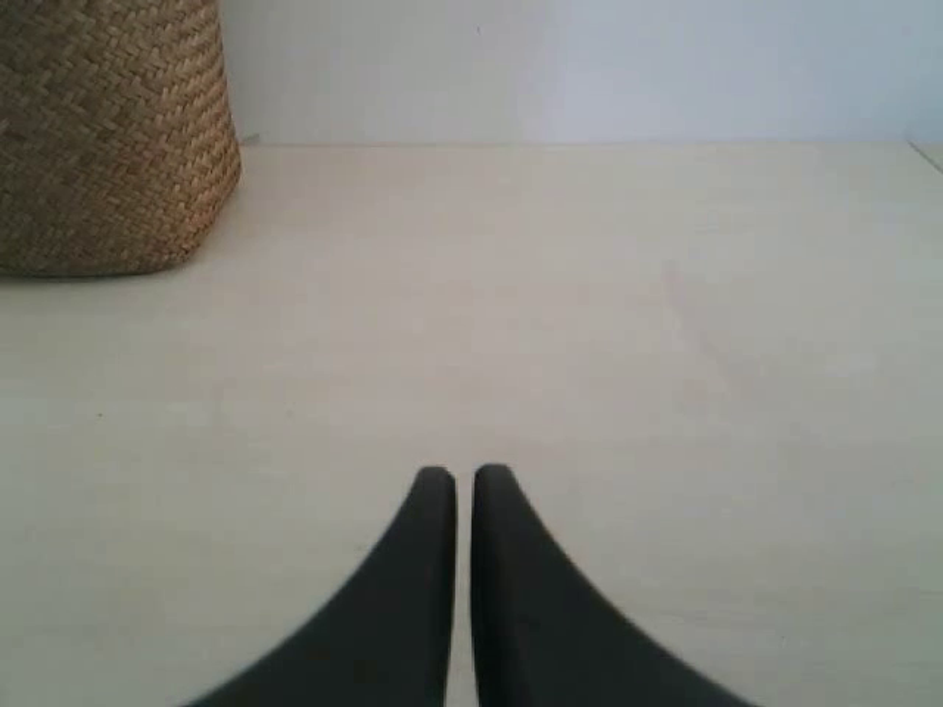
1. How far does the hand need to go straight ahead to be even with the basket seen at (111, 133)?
roughly 34.4 centimeters
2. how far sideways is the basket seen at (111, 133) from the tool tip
20.6 centimeters left
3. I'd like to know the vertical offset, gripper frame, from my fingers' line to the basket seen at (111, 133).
2.7 centimeters up
